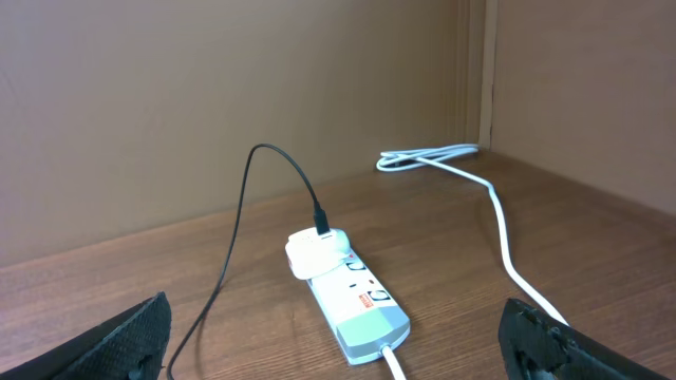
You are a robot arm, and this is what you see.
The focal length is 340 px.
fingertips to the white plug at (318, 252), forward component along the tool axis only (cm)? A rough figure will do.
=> 23
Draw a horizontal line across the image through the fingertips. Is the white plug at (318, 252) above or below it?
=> above
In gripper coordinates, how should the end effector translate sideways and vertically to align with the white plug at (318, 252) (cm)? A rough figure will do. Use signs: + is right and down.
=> [-2, 14]
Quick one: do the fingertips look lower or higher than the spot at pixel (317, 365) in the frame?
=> higher
